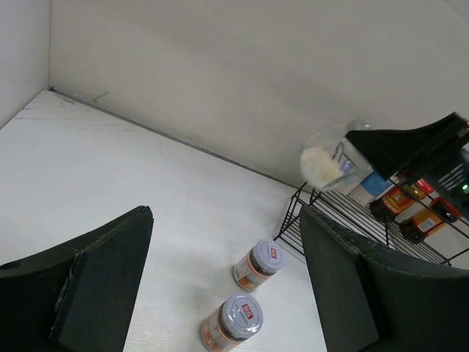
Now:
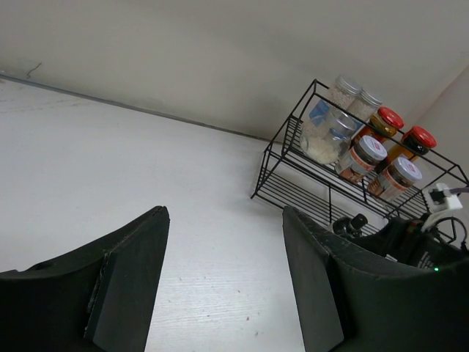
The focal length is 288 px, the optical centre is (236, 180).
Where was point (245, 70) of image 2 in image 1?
[284, 120]
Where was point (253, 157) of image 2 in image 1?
[280, 201]
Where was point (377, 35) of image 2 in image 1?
[412, 104]
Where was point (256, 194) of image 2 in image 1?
[279, 237]
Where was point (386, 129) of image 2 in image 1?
[415, 192]
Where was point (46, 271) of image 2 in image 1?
on the gripper
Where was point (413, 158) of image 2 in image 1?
[441, 225]
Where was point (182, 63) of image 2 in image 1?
[228, 107]
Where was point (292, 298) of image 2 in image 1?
[304, 348]
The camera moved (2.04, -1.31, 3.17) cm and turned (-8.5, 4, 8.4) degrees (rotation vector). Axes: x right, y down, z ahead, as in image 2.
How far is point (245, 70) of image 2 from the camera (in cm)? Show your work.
Match in image 1: (284, 120)
Lens distortion: small
With the camera's turn undone = (284, 120) rotated by (8.5, -4, -8.4) degrees = (252, 69)
Parallax in x = 252 - 245 = 7 px, too small to triangulate
Depth ≈ 70.5 cm
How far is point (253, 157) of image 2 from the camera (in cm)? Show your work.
Match in image 1: (280, 201)
Lens distortion: small
With the camera's turn undone = (280, 201) rotated by (8.5, -4, -8.4) degrees = (259, 153)
Parallax in x = 259 - 253 = 6 px, too small to triangulate
Depth ≈ 78.0 cm
